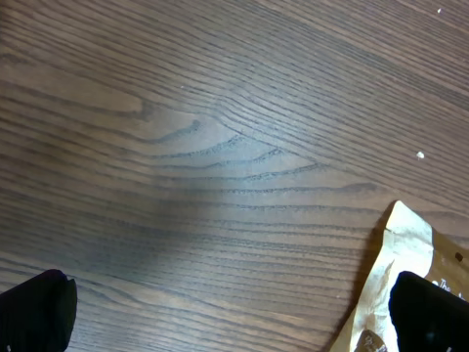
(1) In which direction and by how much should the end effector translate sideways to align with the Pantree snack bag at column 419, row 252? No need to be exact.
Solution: right 17 centimeters
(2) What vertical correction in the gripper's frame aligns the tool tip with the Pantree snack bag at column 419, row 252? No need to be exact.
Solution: down 10 centimeters
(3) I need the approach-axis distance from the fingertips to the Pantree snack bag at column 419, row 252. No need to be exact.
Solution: about 14 centimeters
